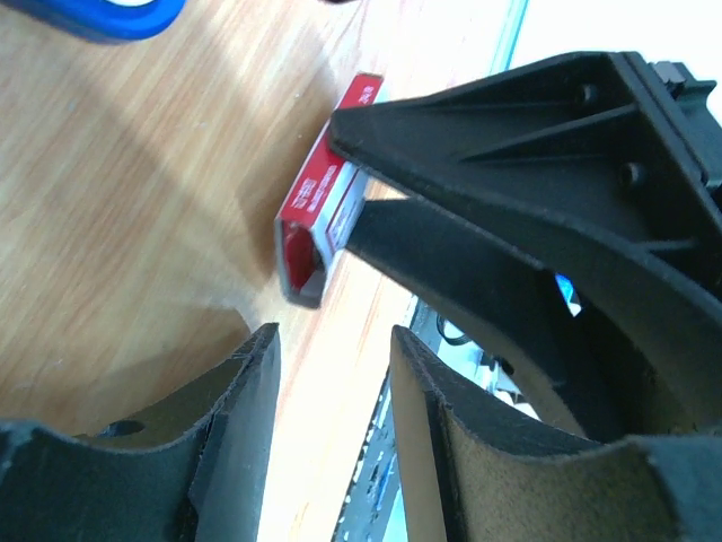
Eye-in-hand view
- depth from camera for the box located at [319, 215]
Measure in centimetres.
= 12.7
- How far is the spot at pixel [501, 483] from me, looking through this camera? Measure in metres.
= 0.052
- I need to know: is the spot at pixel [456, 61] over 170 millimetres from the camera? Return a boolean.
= true
